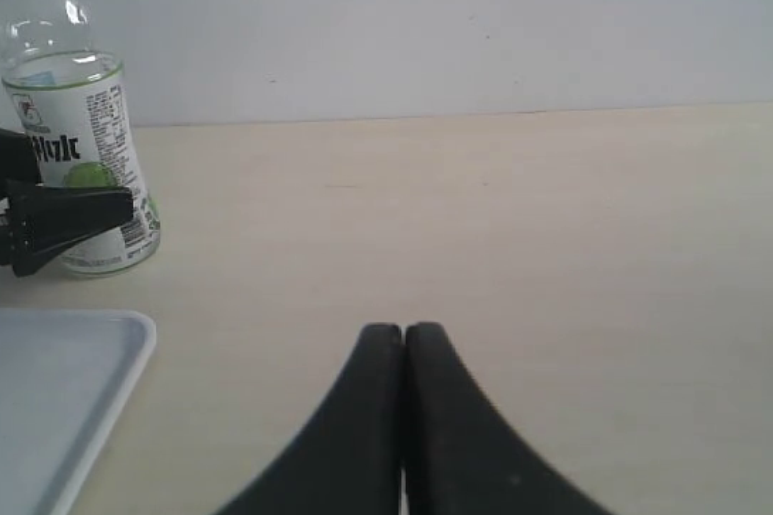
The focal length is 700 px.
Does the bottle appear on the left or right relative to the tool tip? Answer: left
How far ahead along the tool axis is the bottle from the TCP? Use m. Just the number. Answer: 0.301
